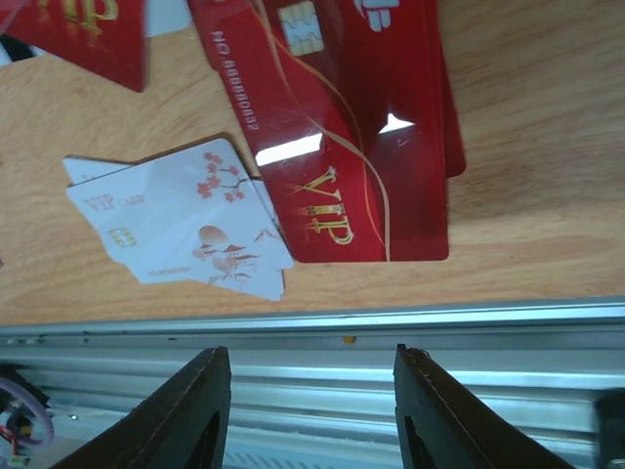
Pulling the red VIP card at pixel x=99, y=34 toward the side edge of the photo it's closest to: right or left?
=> Left.
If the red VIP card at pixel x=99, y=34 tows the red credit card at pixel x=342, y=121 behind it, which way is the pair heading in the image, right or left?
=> Left.
